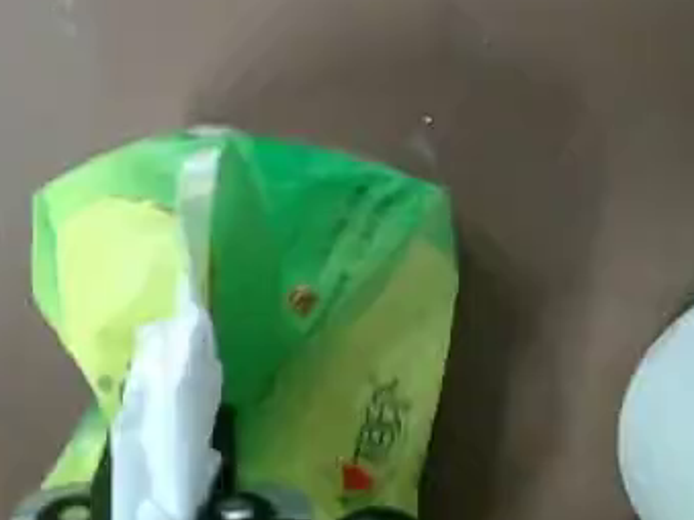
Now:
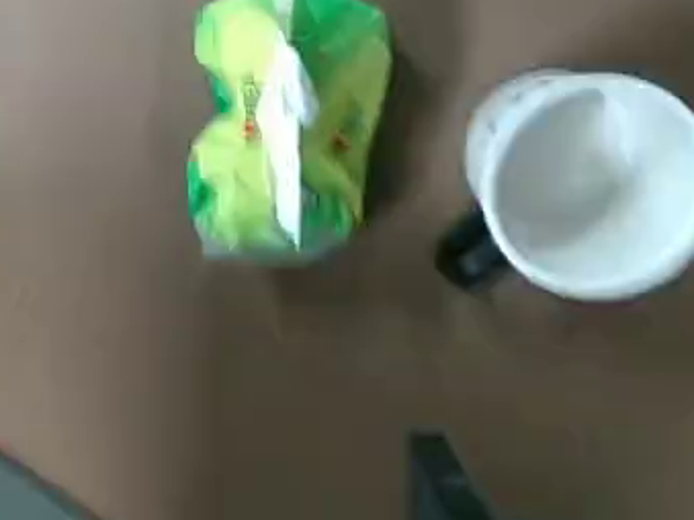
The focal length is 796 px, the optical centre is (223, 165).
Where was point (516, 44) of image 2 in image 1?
out of view
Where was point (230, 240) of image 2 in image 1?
out of view
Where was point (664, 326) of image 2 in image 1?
out of view
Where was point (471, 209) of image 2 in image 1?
out of view
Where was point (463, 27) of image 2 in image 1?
[608, 181]
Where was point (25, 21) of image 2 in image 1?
out of view
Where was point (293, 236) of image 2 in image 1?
out of view
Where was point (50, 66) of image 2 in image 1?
out of view
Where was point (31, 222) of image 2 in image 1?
out of view
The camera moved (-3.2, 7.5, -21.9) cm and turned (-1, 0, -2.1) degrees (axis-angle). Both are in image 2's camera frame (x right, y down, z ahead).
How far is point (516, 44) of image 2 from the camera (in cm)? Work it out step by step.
In image 1: out of view, so can't triangulate
Estimated depth ≈ 40.6 cm
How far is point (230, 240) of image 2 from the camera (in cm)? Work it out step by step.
In image 1: out of view, so can't triangulate
Estimated depth ≈ 37.9 cm
